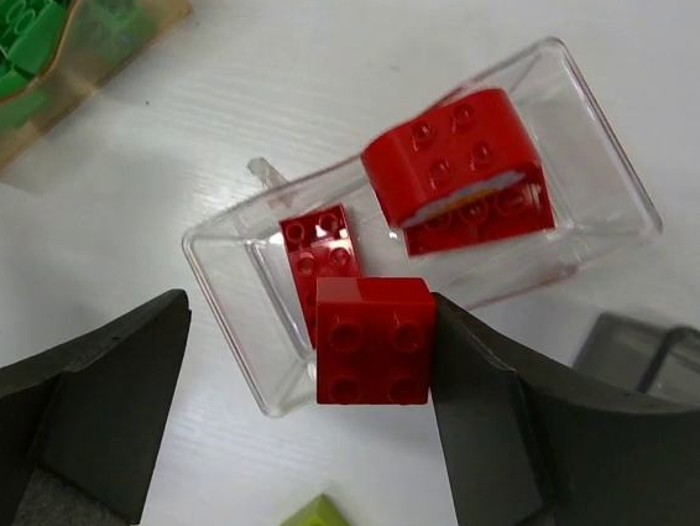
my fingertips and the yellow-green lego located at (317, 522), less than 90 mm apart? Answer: no
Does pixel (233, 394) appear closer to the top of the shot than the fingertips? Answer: no
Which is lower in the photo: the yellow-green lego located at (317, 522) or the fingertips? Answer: the yellow-green lego located at (317, 522)
